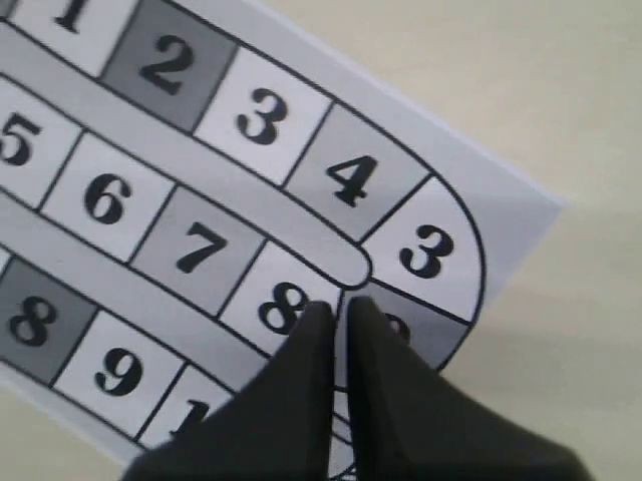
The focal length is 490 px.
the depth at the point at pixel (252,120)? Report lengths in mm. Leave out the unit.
212

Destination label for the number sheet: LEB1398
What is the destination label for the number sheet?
LEB1398

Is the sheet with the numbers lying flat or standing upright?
It is lying flat on the pale surface.

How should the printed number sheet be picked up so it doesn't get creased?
Gently, by its edge

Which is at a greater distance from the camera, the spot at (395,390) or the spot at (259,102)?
spot at (259,102)

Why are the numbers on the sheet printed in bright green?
The numbers on the sheet are actually black, not green.

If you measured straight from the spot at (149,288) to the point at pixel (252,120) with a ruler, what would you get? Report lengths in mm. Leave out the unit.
88

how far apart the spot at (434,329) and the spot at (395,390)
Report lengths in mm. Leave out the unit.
145

